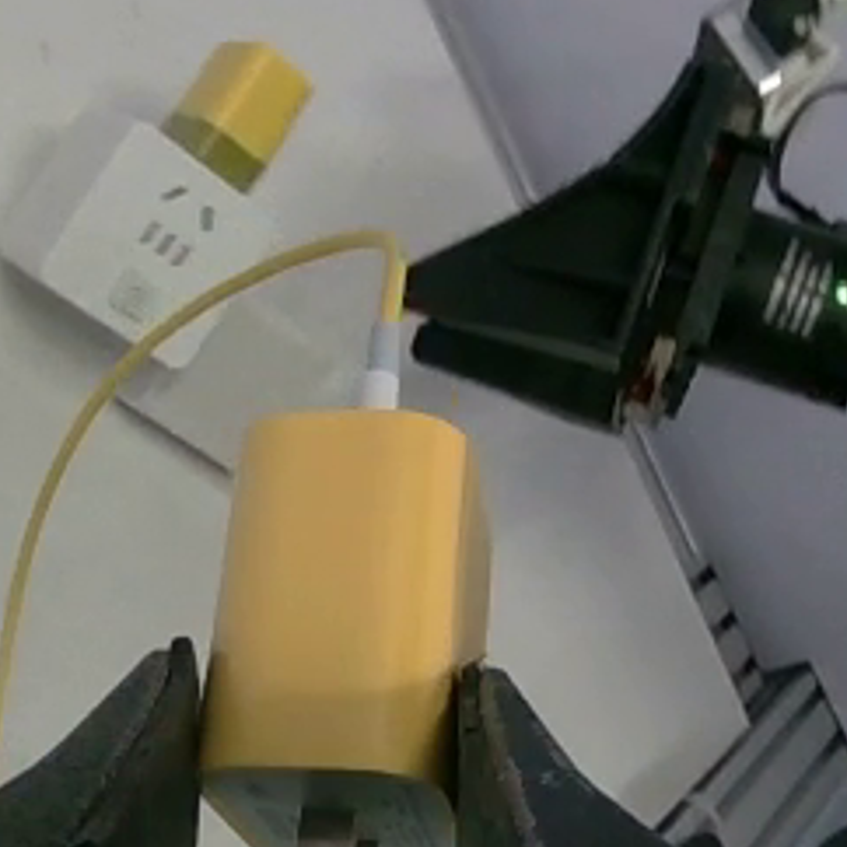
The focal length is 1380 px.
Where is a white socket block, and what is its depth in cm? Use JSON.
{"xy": [127, 229], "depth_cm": 42.5}
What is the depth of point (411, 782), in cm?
13.6
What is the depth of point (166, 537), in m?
0.482
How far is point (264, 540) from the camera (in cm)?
14.7
